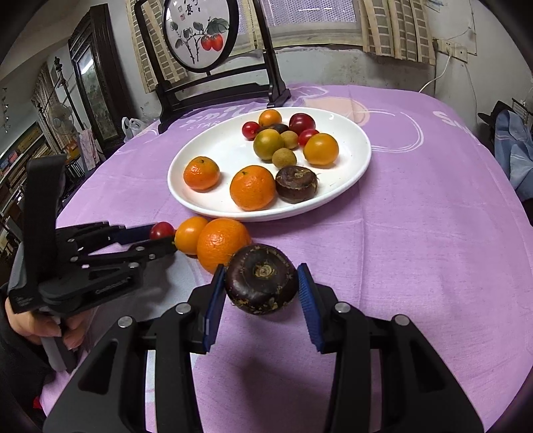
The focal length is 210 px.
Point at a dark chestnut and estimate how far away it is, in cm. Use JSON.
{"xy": [261, 279], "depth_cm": 10.7}
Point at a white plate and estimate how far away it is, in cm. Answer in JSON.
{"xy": [212, 199], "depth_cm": 22.4}
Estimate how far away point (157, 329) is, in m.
0.061
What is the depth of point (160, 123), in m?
0.555
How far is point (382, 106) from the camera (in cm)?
30.9
